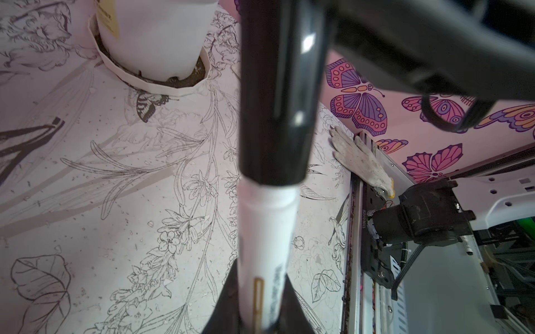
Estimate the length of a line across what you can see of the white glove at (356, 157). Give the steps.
True size ≈ 22.8 cm
Opposite edges: (330, 130), (394, 195)
Apparent size = √((394 − 330)² + (195 − 130)²) = 91 px
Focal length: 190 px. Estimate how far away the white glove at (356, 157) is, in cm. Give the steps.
Distance = focal length × true size / apparent size = 190 × 22.8 / 91 = 47.6 cm
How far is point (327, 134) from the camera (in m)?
0.485
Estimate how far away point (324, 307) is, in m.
0.270
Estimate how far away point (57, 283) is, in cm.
15.4
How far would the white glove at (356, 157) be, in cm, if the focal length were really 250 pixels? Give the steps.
Distance = focal length × true size / apparent size = 250 × 22.8 / 91 = 62.6 cm
